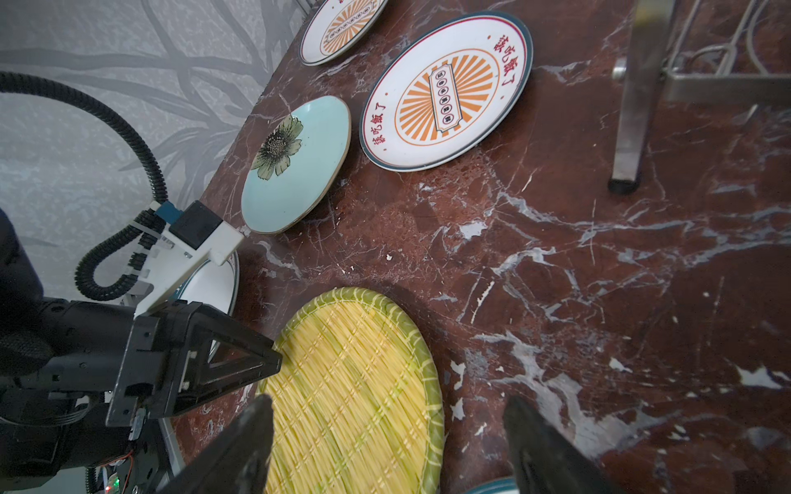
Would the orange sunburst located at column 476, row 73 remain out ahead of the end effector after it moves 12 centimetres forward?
yes
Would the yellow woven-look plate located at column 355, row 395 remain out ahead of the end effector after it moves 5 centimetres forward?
yes
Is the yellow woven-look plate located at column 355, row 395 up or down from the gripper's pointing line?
In the gripper's own frame, pointing straight at the yellow woven-look plate located at column 355, row 395 requires the gripper to move down.
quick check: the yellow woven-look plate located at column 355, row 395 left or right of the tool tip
Left.
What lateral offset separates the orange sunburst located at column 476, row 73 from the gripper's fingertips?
For the orange sunburst located at column 476, row 73: 87 millimetres right.
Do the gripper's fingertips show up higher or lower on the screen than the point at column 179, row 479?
The gripper's fingertips are higher in the picture.
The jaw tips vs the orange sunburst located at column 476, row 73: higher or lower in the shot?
In the shot, the jaw tips appear lower than the orange sunburst located at column 476, row 73.
